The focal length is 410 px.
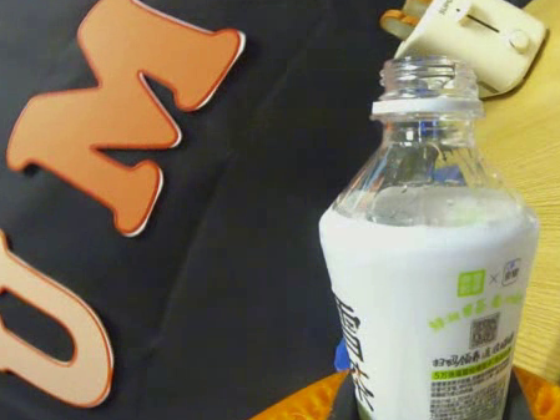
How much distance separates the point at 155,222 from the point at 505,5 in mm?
578

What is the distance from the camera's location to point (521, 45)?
362 mm

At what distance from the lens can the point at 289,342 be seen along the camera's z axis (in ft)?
1.934

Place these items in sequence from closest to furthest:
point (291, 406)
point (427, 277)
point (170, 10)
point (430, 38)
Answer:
point (427, 277)
point (291, 406)
point (430, 38)
point (170, 10)

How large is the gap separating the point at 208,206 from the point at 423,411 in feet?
1.712

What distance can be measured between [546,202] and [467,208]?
0.881 ft

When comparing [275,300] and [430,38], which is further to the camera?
[275,300]

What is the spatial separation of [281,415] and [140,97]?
57.9 centimetres

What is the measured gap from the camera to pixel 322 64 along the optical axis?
573 mm

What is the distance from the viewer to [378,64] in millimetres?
567

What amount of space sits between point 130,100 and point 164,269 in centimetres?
29.1

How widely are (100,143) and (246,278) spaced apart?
1.080 feet

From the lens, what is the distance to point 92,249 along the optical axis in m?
0.589

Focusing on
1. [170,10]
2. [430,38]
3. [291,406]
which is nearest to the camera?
[291,406]

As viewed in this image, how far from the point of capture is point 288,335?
590 millimetres

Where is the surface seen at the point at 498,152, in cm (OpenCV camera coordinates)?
(25.3, -7.9, 41.3)

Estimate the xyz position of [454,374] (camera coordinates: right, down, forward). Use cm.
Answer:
(3.9, 4.6, 8.1)

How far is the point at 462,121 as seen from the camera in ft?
0.283

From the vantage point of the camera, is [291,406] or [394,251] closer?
[394,251]

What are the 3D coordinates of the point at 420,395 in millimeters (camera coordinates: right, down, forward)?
(32, 54, 86)

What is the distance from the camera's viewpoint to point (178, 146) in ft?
1.911

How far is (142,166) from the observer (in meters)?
0.582
